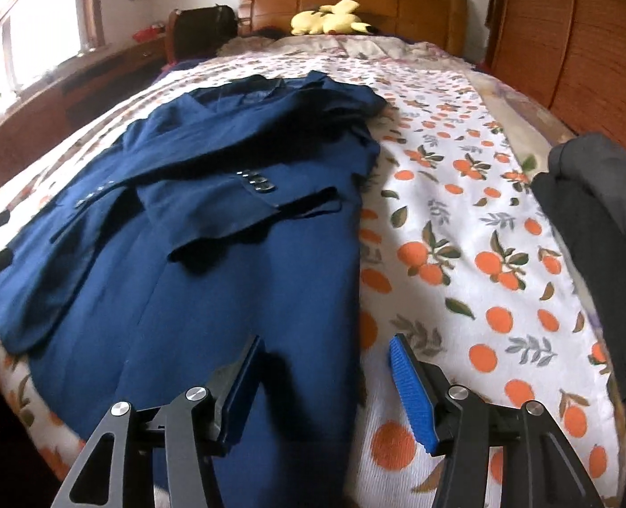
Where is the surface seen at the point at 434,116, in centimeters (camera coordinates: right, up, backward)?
(20.5, 24.2, -40.0)

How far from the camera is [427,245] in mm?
202

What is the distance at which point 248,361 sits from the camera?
3.80 inches

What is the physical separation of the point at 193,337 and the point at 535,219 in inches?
12.17

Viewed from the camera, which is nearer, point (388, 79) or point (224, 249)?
point (224, 249)

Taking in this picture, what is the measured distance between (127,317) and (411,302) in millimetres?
182

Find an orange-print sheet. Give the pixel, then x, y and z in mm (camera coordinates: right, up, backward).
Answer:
(476, 218), at (152, 36, -224)

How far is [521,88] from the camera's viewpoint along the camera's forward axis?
734 mm

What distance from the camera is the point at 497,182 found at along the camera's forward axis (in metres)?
0.261

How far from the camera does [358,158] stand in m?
0.273

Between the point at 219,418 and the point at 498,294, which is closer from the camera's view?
the point at 219,418

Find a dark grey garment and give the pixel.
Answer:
[618,245]

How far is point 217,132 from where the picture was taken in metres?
0.300

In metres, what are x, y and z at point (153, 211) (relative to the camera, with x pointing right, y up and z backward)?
(-0.126, 0.035, -0.189)

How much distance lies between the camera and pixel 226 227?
181 millimetres

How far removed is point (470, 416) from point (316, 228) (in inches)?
5.58

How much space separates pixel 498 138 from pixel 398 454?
0.440 meters

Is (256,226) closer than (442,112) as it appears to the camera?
Yes

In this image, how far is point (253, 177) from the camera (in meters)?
0.237
